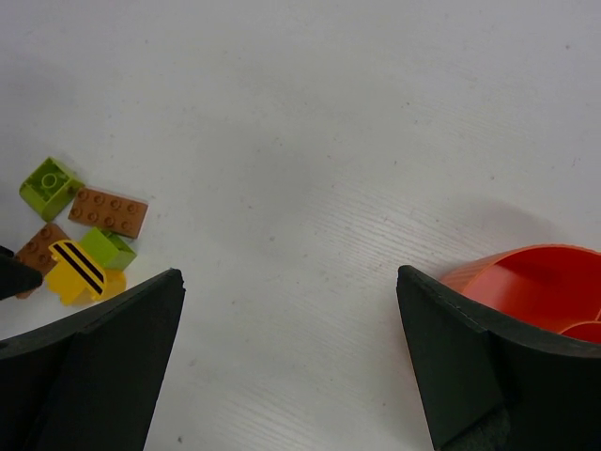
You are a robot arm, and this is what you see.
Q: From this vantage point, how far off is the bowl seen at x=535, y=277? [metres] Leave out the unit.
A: 0.289
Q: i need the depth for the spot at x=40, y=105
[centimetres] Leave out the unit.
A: 35.7
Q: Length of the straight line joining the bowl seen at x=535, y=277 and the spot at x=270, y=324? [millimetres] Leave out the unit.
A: 216
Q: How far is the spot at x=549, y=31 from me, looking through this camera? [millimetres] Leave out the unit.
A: 353
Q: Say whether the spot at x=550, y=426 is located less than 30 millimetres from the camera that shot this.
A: no
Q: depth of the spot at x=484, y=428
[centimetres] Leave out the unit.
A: 7.8
